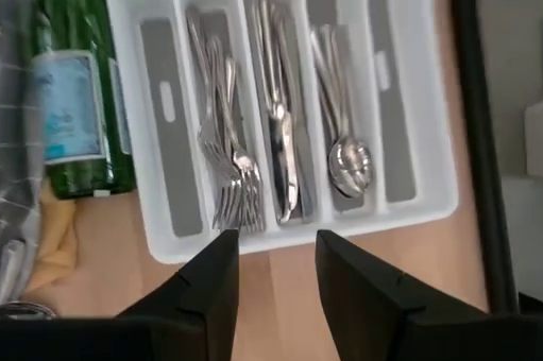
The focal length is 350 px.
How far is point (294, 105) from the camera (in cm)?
36.1
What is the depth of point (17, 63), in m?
0.309
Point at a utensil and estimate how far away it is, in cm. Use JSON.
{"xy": [349, 164], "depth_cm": 34.7}
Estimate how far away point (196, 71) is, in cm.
36.4
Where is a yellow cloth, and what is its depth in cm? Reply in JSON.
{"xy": [56, 258], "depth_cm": 35.7}
